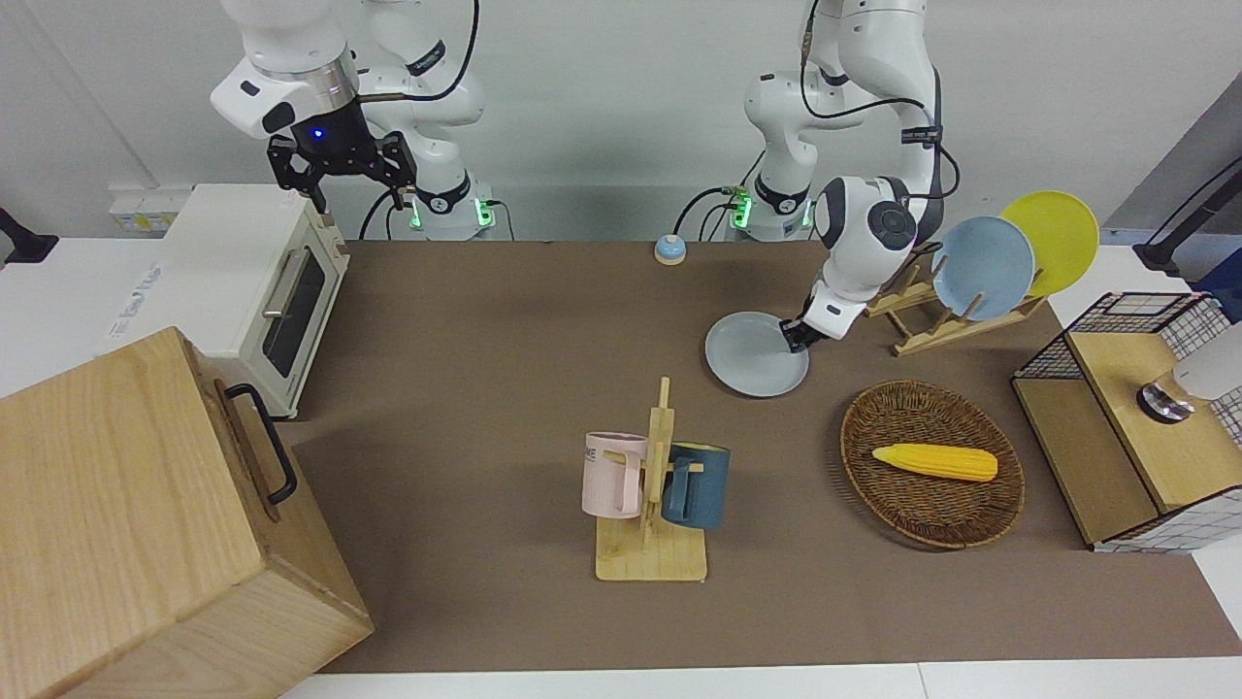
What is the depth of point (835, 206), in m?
0.85
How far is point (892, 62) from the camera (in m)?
0.81
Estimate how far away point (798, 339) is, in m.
1.05
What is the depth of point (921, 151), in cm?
86.1
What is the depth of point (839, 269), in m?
0.86
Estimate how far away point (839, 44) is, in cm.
84.5
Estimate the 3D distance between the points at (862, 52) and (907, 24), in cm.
6.2
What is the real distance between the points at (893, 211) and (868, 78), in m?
0.20
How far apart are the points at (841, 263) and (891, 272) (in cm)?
6.6
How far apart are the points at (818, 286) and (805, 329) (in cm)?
12.2
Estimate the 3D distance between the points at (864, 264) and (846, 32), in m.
0.33
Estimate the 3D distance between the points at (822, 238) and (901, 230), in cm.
12.1
